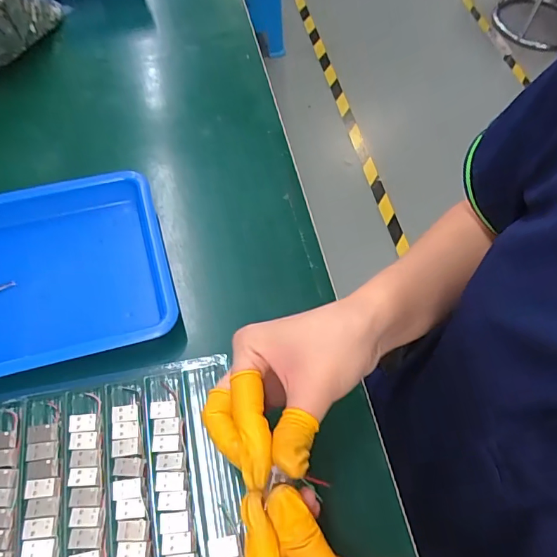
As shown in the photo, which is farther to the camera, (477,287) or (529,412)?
(477,287)

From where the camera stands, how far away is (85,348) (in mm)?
318

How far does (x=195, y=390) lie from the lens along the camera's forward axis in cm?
32.6

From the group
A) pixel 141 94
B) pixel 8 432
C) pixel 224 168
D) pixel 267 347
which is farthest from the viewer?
pixel 141 94

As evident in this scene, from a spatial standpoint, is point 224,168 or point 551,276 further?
point 224,168

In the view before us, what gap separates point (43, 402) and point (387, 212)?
4.191 feet

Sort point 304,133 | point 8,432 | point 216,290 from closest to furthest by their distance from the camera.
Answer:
point 8,432, point 216,290, point 304,133

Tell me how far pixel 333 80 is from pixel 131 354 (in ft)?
5.47

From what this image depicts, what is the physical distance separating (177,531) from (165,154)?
0.35 m

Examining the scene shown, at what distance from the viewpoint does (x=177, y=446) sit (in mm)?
301

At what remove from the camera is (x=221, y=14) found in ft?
1.94

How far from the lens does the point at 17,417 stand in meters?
0.31

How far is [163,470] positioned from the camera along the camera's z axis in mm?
290

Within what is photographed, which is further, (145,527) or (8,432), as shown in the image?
(8,432)

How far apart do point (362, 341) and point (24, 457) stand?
240 mm

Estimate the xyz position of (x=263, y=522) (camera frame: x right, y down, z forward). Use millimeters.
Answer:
(-7, 113, 198)

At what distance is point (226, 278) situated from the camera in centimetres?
38.6

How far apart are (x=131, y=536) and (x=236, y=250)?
0.24 metres

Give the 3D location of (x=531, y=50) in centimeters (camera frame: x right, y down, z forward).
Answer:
(102.9, -92.1, 192.9)

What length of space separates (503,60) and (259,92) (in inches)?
72.26

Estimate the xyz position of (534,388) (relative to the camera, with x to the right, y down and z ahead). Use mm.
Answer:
(122, 53, 213)

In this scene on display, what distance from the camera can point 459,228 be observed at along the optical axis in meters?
0.35

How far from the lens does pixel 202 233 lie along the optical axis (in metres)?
0.41
